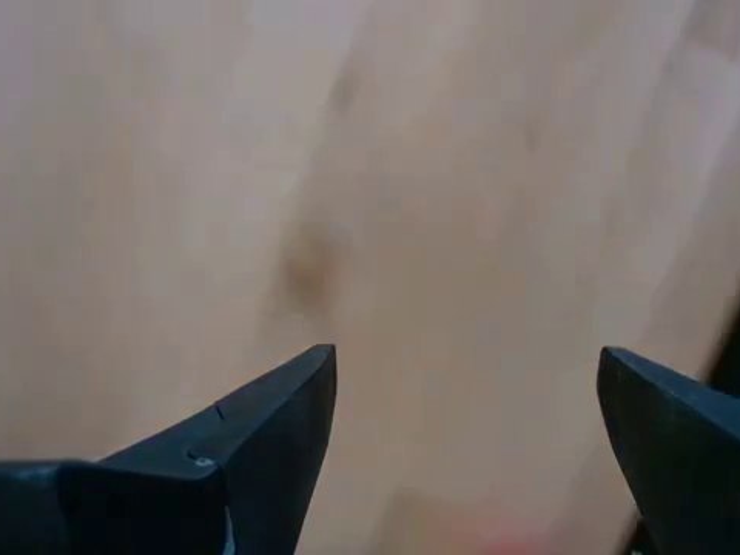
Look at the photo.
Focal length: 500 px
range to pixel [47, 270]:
23.1 cm
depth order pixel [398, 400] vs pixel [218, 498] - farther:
pixel [398, 400]
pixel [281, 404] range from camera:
8.1 cm
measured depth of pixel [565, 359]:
25.7 cm
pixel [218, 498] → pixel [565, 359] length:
22.8 cm
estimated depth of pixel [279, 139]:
22.6 cm
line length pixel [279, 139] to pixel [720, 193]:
22.4 cm
